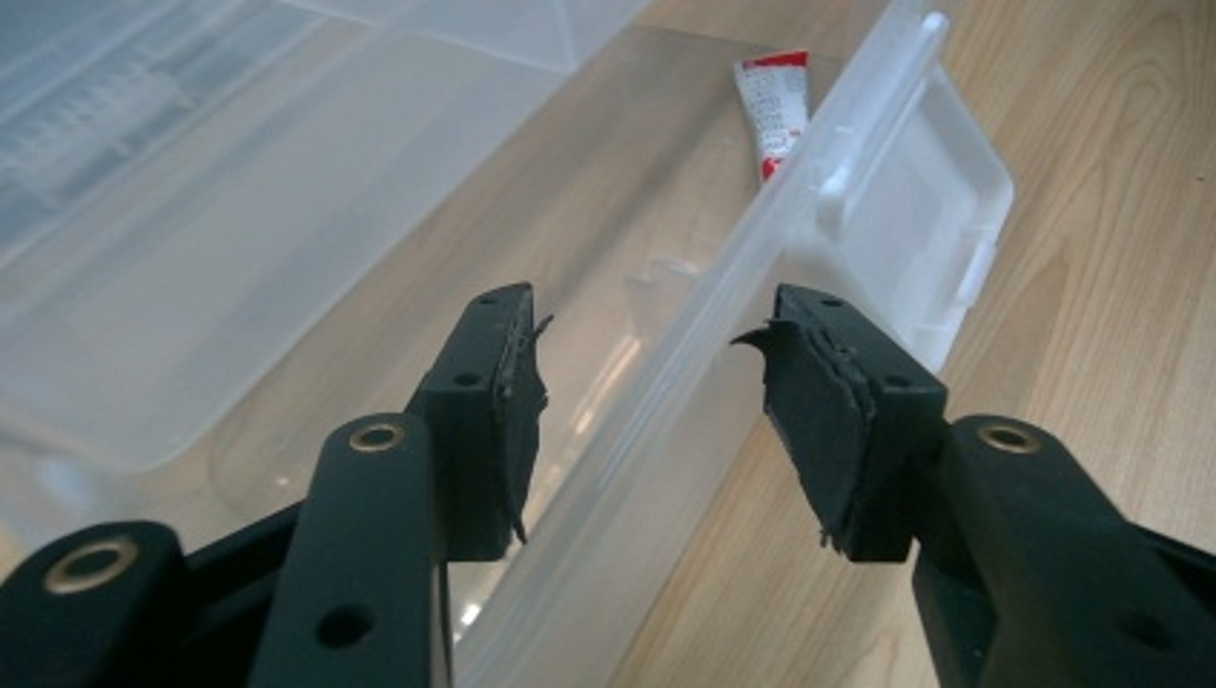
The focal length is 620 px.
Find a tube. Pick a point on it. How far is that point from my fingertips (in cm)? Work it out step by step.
Where the fingertips would meet: pixel (663, 355), depth ≈ 11.2 cm
Tube: pixel (772, 110), depth ≈ 26.2 cm
Ahead = object depth - fingertip depth = 26.2 - 11.2 = 15.0 cm
Right of the fingertips ≈ 5.9 cm
Down from the fingertips ≈ -10.1 cm
Total distance = sqrt(ahead^2 + right^2 + down^2) = sqrt(15.0^2 + 5.9^2 + (-10.1)^2) = 19.0 cm
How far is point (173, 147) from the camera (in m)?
0.35
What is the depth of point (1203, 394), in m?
0.18
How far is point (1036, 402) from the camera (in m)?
0.19
